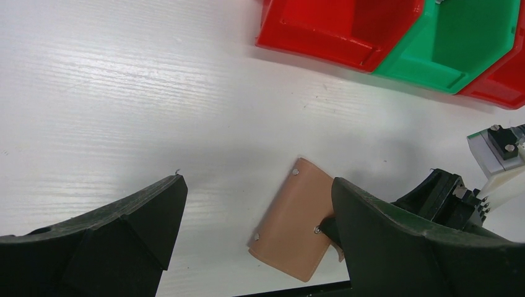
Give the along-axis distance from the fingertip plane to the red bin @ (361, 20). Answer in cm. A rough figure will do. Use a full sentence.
Measured along the approach axis, the fingertips are short of the red bin @ (361, 20) by 19 cm.

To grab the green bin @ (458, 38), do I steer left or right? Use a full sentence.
The green bin @ (458, 38) lies to the gripper's right.

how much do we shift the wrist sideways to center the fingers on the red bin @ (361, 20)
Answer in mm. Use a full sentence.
I need to move sideways to line up with the red bin @ (361, 20), and the move is 98 mm right.

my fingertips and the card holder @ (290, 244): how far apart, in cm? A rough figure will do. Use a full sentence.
The straight-line distance between the gripper tips and the card holder @ (290, 244) is 14 cm.

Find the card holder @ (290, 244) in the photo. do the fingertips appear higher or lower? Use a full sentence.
The fingertips are higher in the photo.

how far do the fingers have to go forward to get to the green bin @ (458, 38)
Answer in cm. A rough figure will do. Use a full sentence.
Ignoring sideways offset, the green bin @ (458, 38) is ahead of the fingertips along the gripper's pointing direction by 21 cm.

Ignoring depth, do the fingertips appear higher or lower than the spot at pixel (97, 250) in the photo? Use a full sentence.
The fingertips are higher in the photo.

